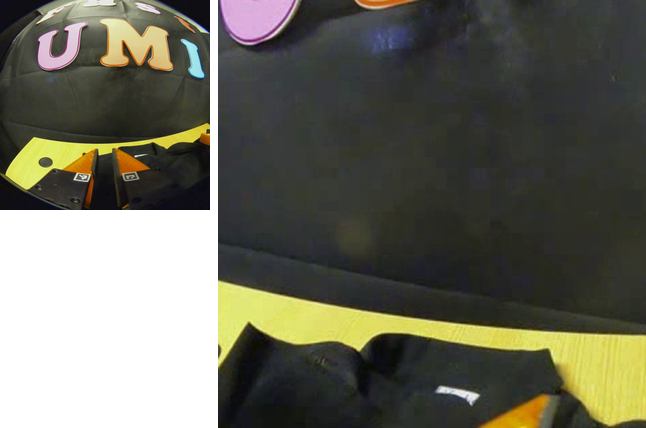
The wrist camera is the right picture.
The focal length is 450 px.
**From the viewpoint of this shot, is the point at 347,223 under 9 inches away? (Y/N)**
N

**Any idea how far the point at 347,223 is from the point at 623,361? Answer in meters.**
approx. 0.369 meters

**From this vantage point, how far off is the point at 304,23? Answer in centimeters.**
approx. 46.3 centimeters

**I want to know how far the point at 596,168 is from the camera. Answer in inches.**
approx. 14.1 inches

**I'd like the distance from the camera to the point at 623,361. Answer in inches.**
approx. 11.8 inches

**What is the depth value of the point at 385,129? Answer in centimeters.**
approx. 46.0 centimeters

